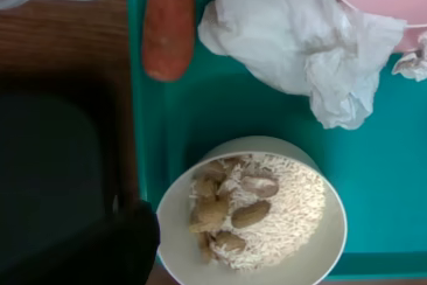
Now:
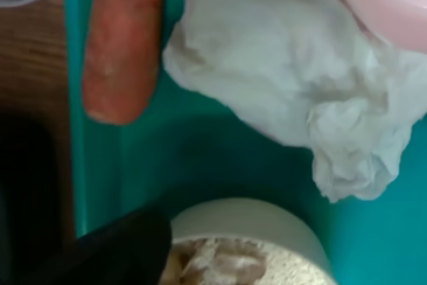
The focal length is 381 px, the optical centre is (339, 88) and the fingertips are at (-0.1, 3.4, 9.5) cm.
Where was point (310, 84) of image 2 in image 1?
[305, 43]
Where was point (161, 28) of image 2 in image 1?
[194, 11]
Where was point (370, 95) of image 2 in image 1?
[346, 46]
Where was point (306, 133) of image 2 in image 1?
[303, 80]
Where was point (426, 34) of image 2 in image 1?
[383, 4]
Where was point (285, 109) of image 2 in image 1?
[287, 64]
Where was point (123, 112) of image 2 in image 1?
[174, 70]
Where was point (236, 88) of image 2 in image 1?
[253, 49]
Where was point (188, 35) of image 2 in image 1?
[220, 12]
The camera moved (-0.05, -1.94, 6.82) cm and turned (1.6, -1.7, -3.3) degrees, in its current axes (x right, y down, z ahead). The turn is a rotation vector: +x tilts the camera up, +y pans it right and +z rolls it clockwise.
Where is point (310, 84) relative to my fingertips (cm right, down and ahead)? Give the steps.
Same point in image 1: (305, 43)
Lens distortion: small
Without the rotation = (305, 43) rotated by (-1.6, 1.7, 3.3) degrees = (319, 52)
Disparity in y = 52 − 84 = -32 px
Pixels from centre = 52 − 88 = -36 px
Depth = (focal length × move down − pixels from centre × move ahead) / disparity = (381 × (-1.94) − (-36) × 6.82) / (-32) = (-739.14 − (-245.52)) / (-32) = -493.62 / (-32) = 15.4 cm
Right of the camera = (x − centre x) × depth / focal length = (310 − 339) × 15.4 / 381 = -1.2 cm
Down from the camera = (y − centre y) × depth / focal length = (84 − 88) × 15.4 / 381 = -0.2 cm
From the fingertips = (right, down, depth) − fingertips = (-1.2, -0.2, 15.4) − (-0.1, 3.4, 9.5) = (-1.1, -3.6, 5.9) cm
Between the fingers? no
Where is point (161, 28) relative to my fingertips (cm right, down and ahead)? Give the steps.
Same point in image 1: (194, 11)
Lens distortion: small
Without the rotation = (194, 11) rotated by (-1.6, 1.7, 3.3) degrees = (212, 15)
Disparity in x = 212 − 161 = 51 px
Pixels from centre = 212 − 339 = -127 px
Depth = (focal length × move right − pixels from centre × move ahead) / disparity = (381 × (-0.05) − (-127) × 6.82) / 51 = (-19.05 − (-866.14)) / 51 = 847.09 / 51 = 16.6 cm
Right of the camera = (x − centre x) × depth / focal length = (161 − 339) × 16.6 / 381 = -7.8 cm
Down from the camera = (y − centre y) × depth / focal length = (28 − 88) × 16.6 / 381 = -2.6 cm
From the fingertips = (right, down, depth) − fingertips = (-7.8, -2.6, 16.6) − (-0.1, 3.4, 9.5) = (-7.7, -6.0, 7.1) cm
Between the fingers? no
